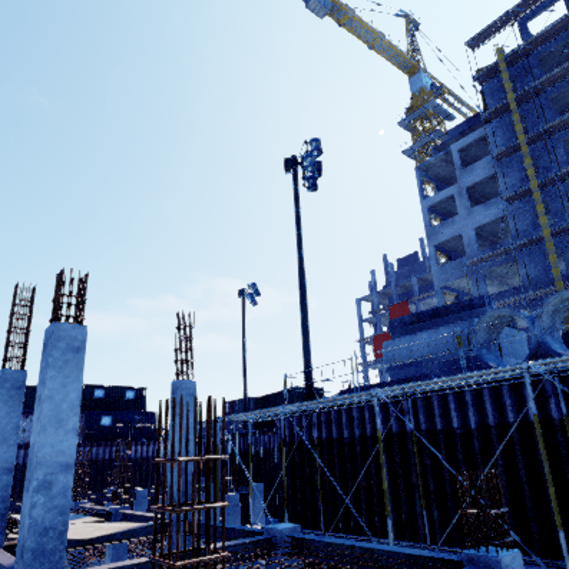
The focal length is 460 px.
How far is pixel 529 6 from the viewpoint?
3825 cm

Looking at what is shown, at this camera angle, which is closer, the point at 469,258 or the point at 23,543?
the point at 23,543

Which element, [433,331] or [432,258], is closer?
[433,331]

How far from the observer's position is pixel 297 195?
2069cm

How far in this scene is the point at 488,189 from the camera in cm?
4199

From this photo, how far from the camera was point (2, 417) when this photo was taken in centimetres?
1162

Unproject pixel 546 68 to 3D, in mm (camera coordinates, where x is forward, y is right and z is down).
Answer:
(39170, 22422, -18438)

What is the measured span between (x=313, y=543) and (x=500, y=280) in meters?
37.6

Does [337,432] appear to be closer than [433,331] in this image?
Yes

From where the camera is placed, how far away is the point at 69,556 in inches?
744

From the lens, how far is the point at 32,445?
7914 mm

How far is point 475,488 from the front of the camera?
732 centimetres

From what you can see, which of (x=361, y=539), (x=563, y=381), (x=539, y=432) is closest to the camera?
(x=539, y=432)

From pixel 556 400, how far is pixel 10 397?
43.6 ft

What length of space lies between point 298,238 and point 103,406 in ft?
99.8

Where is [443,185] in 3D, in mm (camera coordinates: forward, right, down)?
(47922, 16675, -10296)

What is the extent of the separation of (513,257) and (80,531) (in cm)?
3442

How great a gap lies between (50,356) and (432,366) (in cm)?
1290

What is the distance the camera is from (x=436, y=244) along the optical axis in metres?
41.9

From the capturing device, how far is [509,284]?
4260 cm

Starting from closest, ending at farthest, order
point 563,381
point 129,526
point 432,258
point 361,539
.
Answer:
point 563,381
point 129,526
point 361,539
point 432,258

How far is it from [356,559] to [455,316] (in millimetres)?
11065

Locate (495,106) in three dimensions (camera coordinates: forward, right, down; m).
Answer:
(37.71, 17.34, -14.57)
